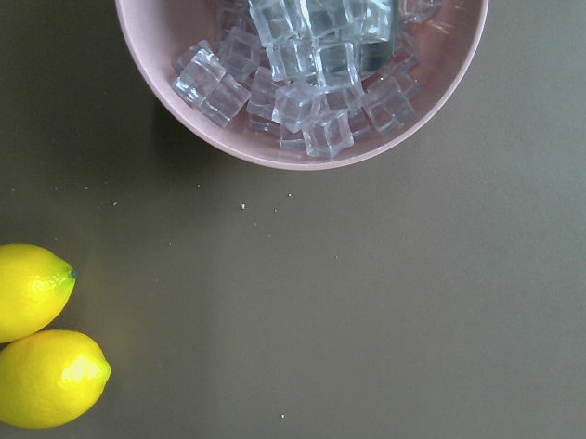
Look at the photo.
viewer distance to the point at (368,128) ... 27.0 cm
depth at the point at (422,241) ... 34.7 cm
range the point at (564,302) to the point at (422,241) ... 13.2 cm
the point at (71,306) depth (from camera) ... 34.3 cm
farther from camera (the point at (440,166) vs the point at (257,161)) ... the point at (440,166)
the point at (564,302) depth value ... 35.6 cm
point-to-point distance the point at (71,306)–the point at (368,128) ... 26.8 cm
